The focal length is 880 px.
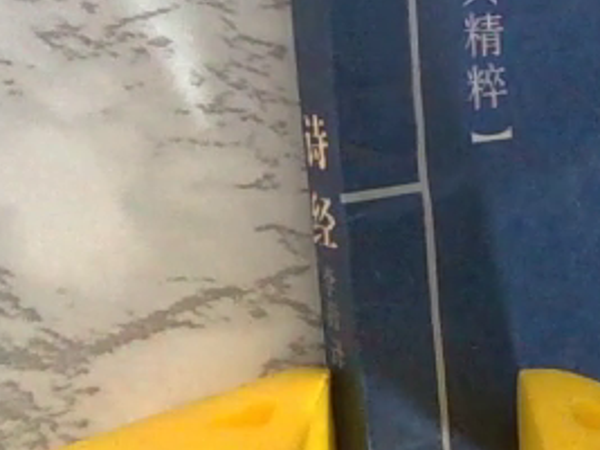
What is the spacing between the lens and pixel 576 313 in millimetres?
93

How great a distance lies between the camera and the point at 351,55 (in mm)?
84

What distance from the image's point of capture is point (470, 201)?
0.289ft

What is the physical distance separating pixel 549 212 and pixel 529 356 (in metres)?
0.015

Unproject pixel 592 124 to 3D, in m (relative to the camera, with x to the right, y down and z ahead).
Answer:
(0.031, -0.011, 0.090)

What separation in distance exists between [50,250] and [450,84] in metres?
0.041

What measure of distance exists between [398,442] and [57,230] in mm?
39

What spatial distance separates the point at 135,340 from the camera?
89mm

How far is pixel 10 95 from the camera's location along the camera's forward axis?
0.083m

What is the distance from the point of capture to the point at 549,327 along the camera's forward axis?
92 mm

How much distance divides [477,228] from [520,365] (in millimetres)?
16

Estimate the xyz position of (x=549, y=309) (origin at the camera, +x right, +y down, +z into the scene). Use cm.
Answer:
(2.6, 0.9, 9.2)

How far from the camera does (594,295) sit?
0.304ft

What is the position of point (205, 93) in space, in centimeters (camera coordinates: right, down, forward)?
(-0.9, -1.3, 8.8)

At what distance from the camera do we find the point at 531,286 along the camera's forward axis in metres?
0.091

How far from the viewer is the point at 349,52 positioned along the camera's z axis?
8.4 cm

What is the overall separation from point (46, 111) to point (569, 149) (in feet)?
0.171
